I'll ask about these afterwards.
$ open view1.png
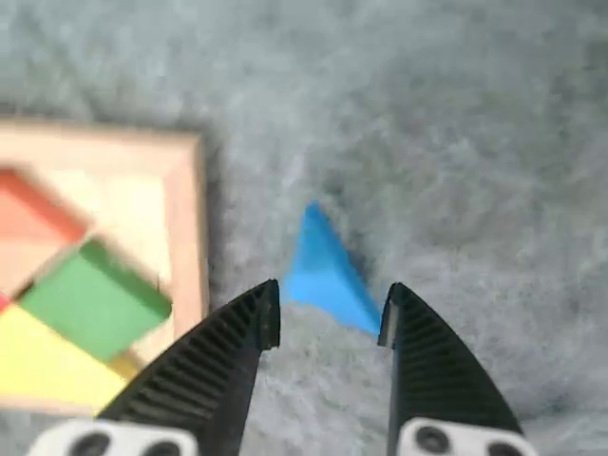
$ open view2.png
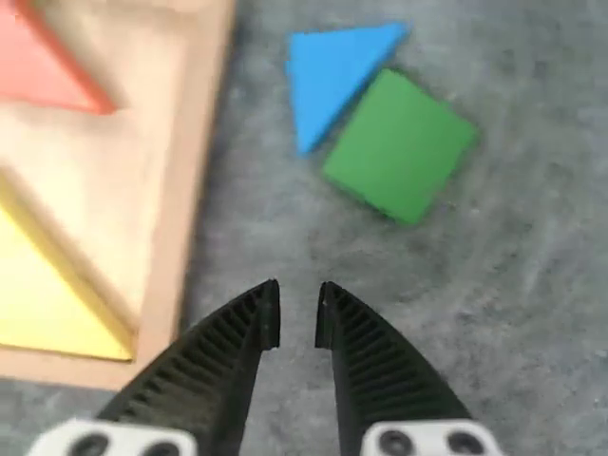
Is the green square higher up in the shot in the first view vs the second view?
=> No
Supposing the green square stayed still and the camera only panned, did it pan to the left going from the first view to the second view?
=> Yes
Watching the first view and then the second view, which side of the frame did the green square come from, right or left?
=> Left
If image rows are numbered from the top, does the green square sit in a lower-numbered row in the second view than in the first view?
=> Yes
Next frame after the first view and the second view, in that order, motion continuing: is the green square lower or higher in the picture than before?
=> Higher
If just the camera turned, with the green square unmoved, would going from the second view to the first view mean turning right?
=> Yes
